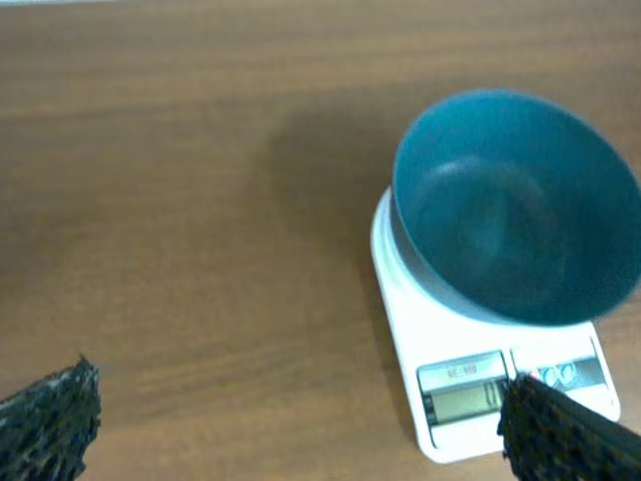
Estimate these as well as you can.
Need to know the nearer one: pixel x=115, y=446 or pixel x=150, y=205. Tell me briefly.

pixel x=115, y=446

How far into the scene is pixel x=637, y=382, counting from the camera? Tell me briefly.

About 34.4 centimeters.

Depth to pixel x=164, y=352, please. Tell me briefly.

It's roughly 31.4 centimeters from the lens.

Estimate depth: pixel x=231, y=132. Tell me briefly.

That's 39.6 centimeters.

depth of pixel x=243, y=202
Tell me briefly.

That's 37.0 centimeters.

quick q: pixel x=553, y=90 under 20 centimeters from the cam? Write 1 for yes and 0 for no.

0

